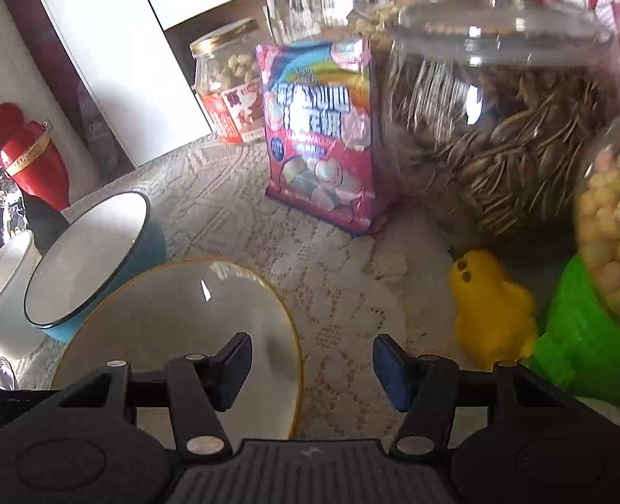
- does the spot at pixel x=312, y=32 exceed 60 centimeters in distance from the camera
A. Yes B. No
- B
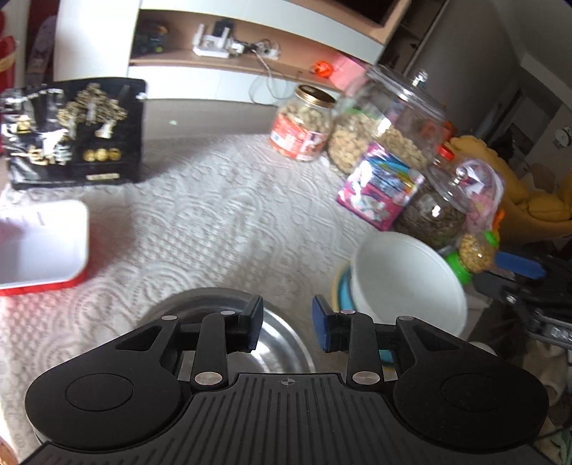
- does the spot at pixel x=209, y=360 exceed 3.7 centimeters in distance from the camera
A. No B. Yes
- B
